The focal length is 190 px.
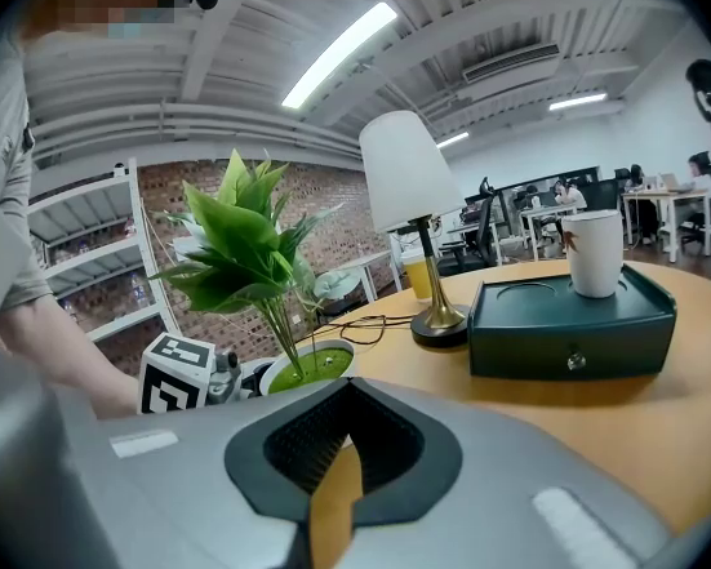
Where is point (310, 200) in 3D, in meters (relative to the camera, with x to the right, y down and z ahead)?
(-0.617, -1.156, 2.539)

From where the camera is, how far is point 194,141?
141.4 centimetres

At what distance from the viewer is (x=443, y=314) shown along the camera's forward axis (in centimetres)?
32.0

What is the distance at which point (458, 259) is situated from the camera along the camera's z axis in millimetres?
1573

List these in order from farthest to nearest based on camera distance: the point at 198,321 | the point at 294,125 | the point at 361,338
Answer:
the point at 294,125
the point at 198,321
the point at 361,338

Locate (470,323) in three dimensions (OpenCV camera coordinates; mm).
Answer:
(131, 44, 206)

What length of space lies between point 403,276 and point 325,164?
226.1cm

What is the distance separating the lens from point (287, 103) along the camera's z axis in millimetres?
1300

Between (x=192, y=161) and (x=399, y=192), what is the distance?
2367 millimetres

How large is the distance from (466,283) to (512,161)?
5.023m

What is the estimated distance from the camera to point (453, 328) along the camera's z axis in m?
0.294

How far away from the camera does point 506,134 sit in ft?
10.027

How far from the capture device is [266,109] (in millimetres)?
1785

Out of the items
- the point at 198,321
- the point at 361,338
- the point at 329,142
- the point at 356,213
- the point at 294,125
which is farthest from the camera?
the point at 356,213

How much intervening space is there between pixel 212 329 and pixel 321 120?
281.0 centimetres

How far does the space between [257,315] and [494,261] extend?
7.716 feet

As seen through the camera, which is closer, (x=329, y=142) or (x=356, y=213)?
(x=329, y=142)

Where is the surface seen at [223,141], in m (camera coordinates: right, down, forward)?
(-1.473, -1.624, 1.655)

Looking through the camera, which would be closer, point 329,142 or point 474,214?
point 329,142

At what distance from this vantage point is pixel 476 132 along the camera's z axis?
3422 mm

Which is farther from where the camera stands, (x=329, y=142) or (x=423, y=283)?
(x=329, y=142)

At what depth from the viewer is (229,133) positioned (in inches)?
58.21

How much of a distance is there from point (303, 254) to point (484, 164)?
4.592m
